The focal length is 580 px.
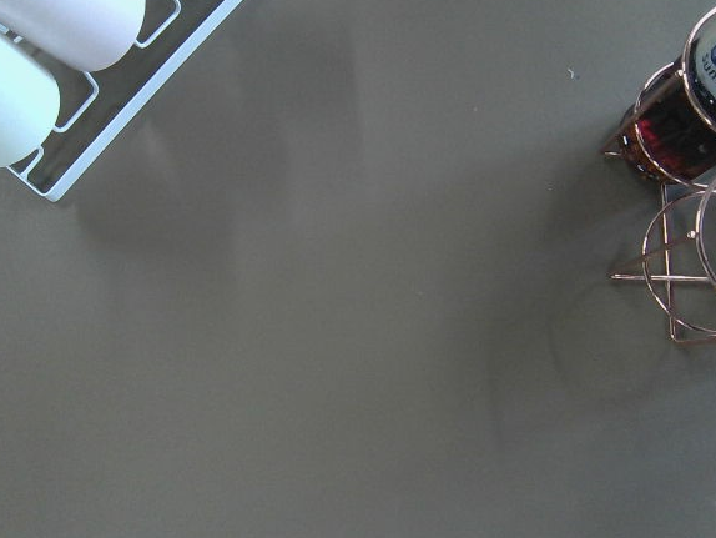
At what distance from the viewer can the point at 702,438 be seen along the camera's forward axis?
1.232 feet

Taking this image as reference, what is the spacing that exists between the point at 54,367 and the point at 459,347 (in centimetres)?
28.0

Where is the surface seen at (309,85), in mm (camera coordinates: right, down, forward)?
(-36, -136, 432)

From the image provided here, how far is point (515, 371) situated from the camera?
15.25 inches

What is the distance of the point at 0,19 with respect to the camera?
0.978ft

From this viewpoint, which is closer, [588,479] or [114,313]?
[588,479]

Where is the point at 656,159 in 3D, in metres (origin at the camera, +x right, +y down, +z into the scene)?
(0.188, -0.069, 0.370)

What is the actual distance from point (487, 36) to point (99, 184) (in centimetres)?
30.5

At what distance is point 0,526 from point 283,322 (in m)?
0.232

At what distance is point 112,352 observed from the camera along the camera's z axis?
0.397 m

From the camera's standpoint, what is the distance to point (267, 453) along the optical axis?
1.250ft

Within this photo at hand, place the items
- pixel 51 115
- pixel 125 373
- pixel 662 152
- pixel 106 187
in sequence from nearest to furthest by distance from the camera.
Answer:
pixel 51 115
pixel 662 152
pixel 125 373
pixel 106 187

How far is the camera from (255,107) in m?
0.430

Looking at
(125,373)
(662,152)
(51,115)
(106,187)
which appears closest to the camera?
(51,115)

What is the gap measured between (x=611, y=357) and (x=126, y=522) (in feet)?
1.112

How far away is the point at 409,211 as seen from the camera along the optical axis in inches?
16.18

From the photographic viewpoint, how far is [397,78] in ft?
1.416

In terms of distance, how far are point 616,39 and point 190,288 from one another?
35.8 centimetres

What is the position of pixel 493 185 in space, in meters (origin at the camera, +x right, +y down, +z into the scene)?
(0.095, -0.059, 0.413)

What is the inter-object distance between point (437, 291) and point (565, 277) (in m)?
0.088

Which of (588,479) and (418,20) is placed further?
(418,20)

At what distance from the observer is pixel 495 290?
1.307 feet
